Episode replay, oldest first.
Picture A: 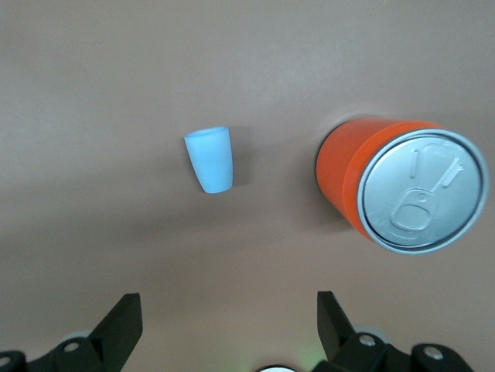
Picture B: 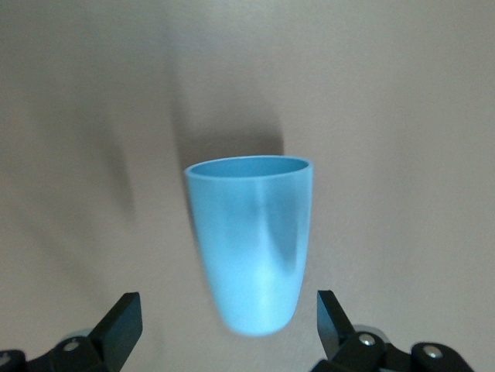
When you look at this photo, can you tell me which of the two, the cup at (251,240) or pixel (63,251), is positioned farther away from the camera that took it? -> Pixel (63,251)
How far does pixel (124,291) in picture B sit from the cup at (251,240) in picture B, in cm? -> 11.8 cm
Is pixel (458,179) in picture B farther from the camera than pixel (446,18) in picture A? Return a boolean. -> False
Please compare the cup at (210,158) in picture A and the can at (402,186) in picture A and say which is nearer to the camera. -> The can
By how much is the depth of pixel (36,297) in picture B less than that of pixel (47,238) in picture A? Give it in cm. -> 39.5 cm
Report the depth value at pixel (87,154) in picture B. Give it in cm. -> 20.1 cm
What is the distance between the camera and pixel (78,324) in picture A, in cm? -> 66.4 cm
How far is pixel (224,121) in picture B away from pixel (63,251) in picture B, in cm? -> 14.7 cm
